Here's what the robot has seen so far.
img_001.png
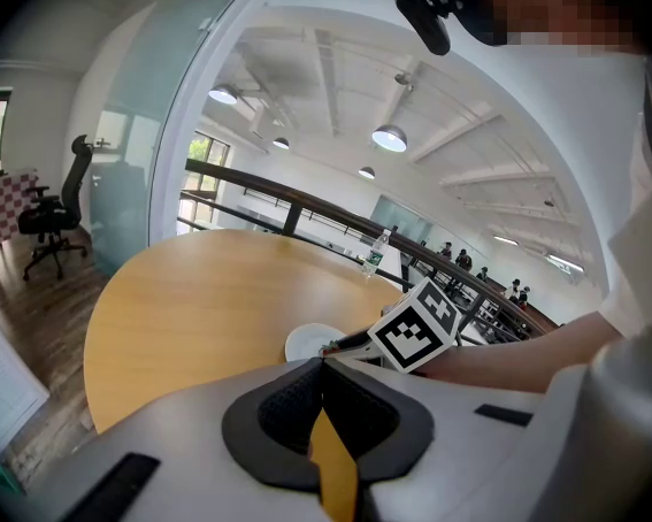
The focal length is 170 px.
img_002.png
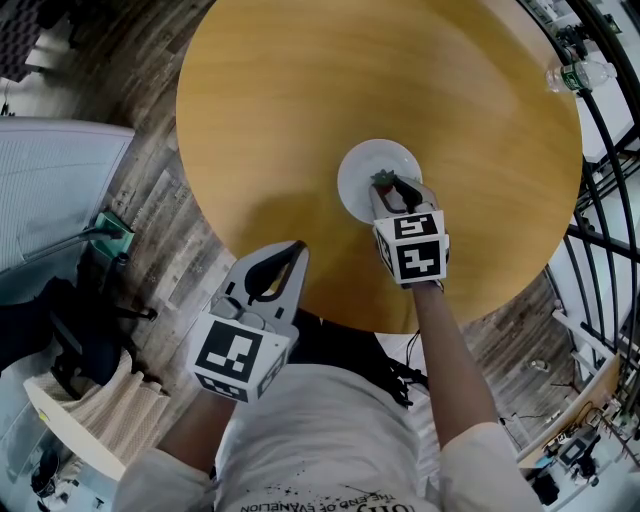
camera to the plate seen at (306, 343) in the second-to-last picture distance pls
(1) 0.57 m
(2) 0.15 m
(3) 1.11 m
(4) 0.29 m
4
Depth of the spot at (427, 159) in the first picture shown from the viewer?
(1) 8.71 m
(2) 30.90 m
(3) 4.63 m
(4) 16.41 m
3
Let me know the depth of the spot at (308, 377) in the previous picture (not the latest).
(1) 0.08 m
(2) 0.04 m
1
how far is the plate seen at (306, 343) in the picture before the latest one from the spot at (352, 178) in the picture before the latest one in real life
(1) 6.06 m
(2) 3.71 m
1
